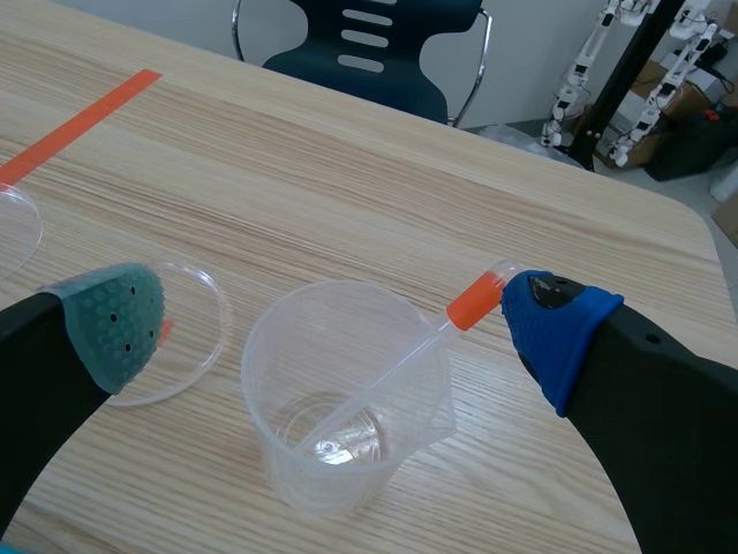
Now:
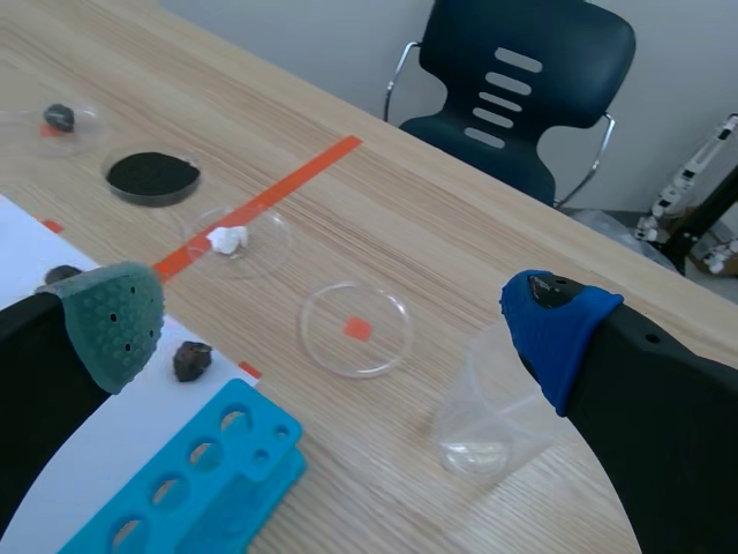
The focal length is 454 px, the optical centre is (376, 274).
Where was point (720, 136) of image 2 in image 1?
[603, 23]
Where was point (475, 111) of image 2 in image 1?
[344, 34]
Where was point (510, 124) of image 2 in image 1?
[385, 42]
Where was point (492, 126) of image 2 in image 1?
[367, 48]
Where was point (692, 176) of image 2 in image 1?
[584, 70]
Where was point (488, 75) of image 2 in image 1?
out of view
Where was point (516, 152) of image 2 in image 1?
[399, 74]
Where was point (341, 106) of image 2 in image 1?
[129, 35]
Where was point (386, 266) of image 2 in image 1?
[193, 231]
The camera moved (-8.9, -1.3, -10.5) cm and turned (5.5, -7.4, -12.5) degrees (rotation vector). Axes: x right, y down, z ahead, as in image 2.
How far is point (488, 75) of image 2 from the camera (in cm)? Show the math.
Match in image 1: out of view, so can't triangulate
Depth ≈ 108.0 cm
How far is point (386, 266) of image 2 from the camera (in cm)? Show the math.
Match in image 1: (193, 231)
Lens distortion: small
Corrected for the turn = (193, 231) rotated by (-5.5, 7.4, 12.5) degrees = (267, 245)
Disparity in x = 267 - 386 = -119 px
Pixels from centre = 267 - 376 = -109 px
Depth = (focal length · move right - pixels from centre · move ahead) / disparity = (454 · (-8.9) - (-109) · (-10.5)) / (-119) = (-4040.6 - 1144.5) / (-119) = -5185.1 / (-119) = 43.6 cm
